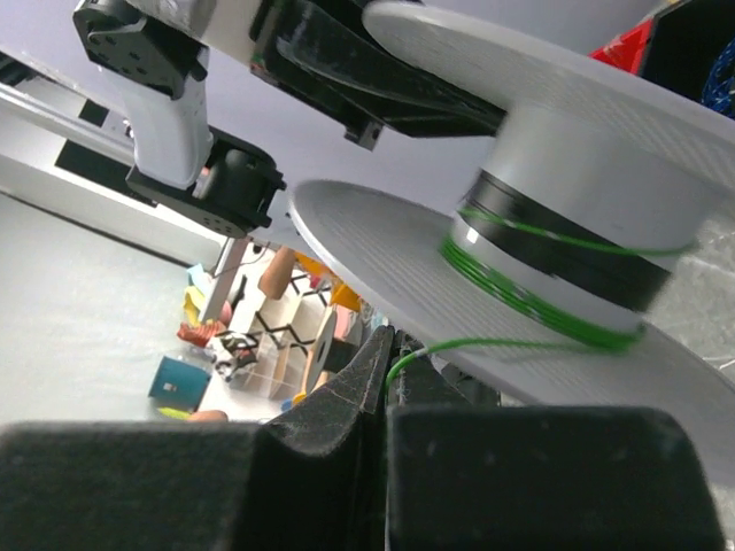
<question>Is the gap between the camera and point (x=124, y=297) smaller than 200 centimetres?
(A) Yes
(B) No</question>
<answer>B</answer>
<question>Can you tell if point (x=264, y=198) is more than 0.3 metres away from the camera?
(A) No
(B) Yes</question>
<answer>B</answer>
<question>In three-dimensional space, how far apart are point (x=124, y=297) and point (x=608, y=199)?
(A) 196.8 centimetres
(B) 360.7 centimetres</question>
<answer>B</answer>
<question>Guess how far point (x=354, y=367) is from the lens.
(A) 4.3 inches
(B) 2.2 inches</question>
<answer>A</answer>
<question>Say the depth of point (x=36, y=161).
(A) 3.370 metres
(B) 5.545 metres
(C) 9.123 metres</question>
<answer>A</answer>
